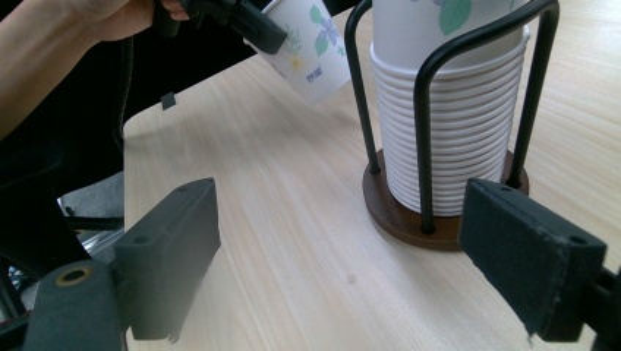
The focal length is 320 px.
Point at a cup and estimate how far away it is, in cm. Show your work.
Pixel: (309, 62)
Edges: (279, 72), (331, 19)
Size in pixels = sqrt((331 - 279)**2 + (72 - 19)**2) = 74 px
Actual size ~ 5.8 cm
Depth = focal length * actual size / size in pixels = 320 * 5.8 / 74 = 25.1 cm
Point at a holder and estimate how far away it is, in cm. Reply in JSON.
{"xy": [425, 230], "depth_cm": 19.2}
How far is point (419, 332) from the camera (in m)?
0.169
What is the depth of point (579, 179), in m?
0.204
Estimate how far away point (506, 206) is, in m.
0.077
